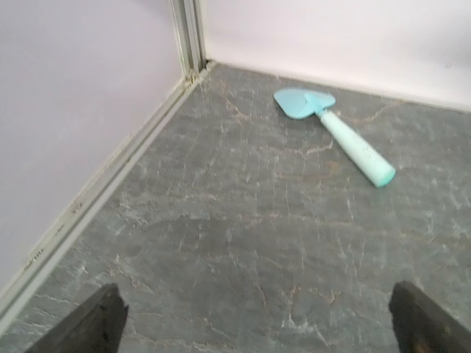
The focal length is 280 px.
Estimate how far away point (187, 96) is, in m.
0.413
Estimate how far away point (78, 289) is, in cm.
23.0
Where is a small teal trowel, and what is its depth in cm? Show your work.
Position in the image: (301, 102)
Edge pixels: (288, 88), (394, 173)
Span in pixels = sqrt((394 - 288)**2 + (173 - 88)**2) = 136 px
Actual span ~ 17.4 cm
Depth = focal length * actual span / span in pixels = 280 * 17.4 / 136 = 35.8 cm
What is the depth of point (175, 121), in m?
0.373
